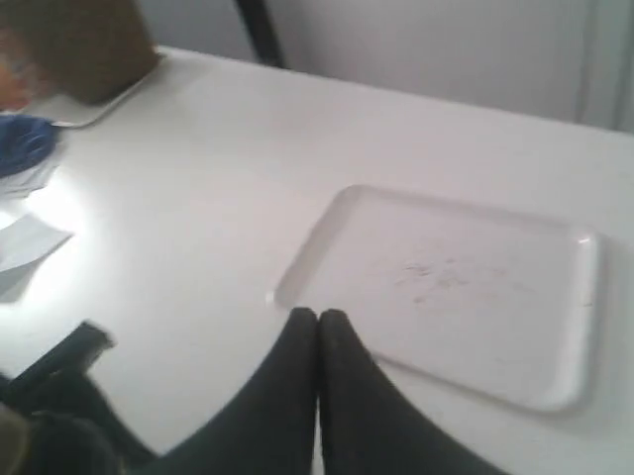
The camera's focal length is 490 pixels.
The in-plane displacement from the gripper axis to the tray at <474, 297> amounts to 142 mm to the right and 143 mm down.
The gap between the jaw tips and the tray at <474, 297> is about 339 mm.
